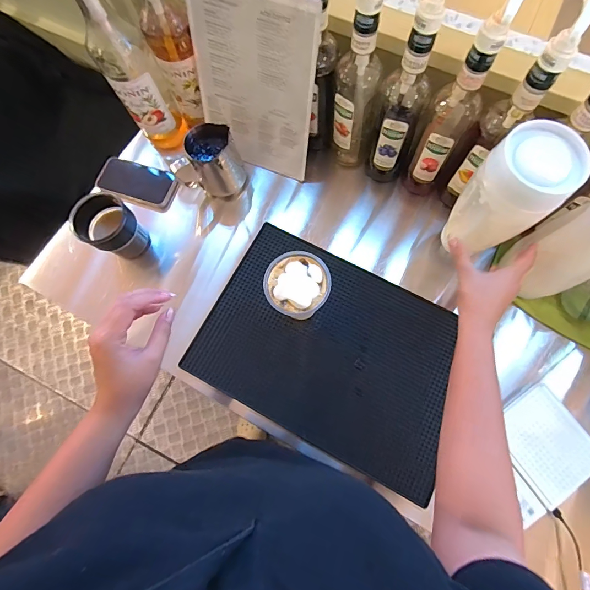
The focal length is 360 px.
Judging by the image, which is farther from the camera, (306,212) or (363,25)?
(306,212)

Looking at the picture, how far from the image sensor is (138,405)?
0.387 m

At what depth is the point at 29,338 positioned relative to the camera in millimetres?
1450

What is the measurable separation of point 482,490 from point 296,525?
229mm

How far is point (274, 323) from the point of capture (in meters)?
0.633

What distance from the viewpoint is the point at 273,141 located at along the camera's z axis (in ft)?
2.074

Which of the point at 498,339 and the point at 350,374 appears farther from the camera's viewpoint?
the point at 498,339

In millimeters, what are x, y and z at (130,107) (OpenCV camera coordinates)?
(-284, -326, 620)

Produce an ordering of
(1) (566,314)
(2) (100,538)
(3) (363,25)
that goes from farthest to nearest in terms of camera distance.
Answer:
1. (1) (566,314)
2. (3) (363,25)
3. (2) (100,538)

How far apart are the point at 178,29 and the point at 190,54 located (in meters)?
0.040

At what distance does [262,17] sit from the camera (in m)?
0.473

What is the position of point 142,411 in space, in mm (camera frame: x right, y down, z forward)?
(-562, 429, 1373)

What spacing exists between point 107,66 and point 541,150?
63.5cm

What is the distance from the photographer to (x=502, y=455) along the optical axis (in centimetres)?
38.5

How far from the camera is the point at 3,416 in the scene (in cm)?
140.0

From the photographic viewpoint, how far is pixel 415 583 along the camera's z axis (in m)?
0.201

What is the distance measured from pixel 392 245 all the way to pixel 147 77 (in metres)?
0.650

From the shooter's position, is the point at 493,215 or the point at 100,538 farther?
the point at 493,215

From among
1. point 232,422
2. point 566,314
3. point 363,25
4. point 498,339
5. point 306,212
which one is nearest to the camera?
point 363,25

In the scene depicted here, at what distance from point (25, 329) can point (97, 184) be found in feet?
3.486

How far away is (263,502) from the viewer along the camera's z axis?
0.845 feet

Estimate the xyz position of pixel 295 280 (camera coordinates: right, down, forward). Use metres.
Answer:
(0.001, -0.021, 0.512)

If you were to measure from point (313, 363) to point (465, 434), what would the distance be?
0.276 meters
